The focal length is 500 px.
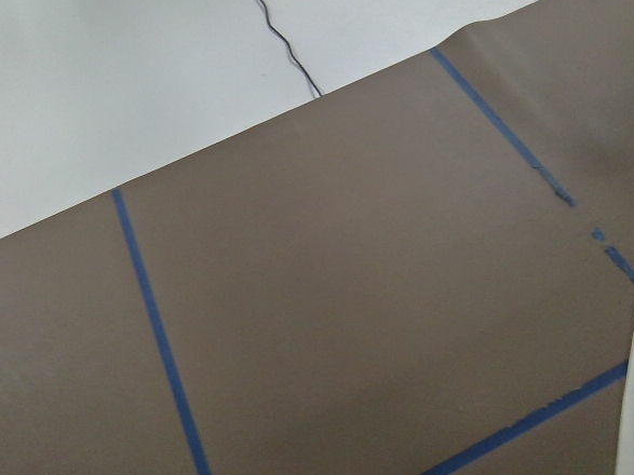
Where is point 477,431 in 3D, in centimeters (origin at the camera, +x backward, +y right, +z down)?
(-40.0, 12.8, 15.5)

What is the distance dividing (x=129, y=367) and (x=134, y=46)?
0.579m

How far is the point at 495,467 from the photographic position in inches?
15.21

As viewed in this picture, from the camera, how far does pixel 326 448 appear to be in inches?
15.95

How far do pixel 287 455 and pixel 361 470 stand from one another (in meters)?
0.060

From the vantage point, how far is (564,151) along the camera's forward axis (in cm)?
51.7

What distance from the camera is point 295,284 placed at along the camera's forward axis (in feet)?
1.565

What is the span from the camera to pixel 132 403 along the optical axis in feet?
1.437

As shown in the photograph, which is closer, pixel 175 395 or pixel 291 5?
pixel 175 395

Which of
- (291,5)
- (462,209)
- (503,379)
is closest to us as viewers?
(503,379)

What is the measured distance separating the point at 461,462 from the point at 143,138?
0.585 m

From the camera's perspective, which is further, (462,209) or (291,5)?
(291,5)

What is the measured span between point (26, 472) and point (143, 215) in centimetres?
25.7

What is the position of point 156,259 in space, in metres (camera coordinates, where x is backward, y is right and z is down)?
(-0.504, -0.162, 0.022)

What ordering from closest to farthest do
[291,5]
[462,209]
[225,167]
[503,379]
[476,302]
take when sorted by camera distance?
[503,379], [476,302], [462,209], [225,167], [291,5]

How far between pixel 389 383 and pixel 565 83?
15.24 inches

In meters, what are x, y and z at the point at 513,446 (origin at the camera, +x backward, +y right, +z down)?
(-0.392, 0.154, 0.164)

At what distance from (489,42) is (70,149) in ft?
1.924

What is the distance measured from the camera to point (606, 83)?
1.815 ft

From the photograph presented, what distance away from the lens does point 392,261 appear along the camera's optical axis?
0.478m

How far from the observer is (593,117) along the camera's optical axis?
53.4cm

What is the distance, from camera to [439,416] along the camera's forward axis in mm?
409

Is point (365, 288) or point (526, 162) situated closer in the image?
point (365, 288)
